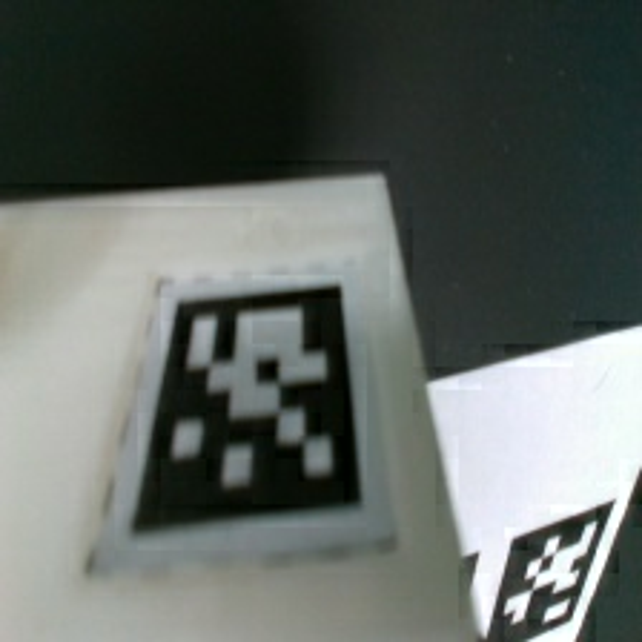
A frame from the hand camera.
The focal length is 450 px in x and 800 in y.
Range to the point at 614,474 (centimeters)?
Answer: 17.9
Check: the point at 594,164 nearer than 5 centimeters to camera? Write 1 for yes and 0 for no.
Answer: 0
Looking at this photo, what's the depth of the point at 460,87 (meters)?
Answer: 0.102
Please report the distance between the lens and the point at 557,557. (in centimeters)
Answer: 18.8
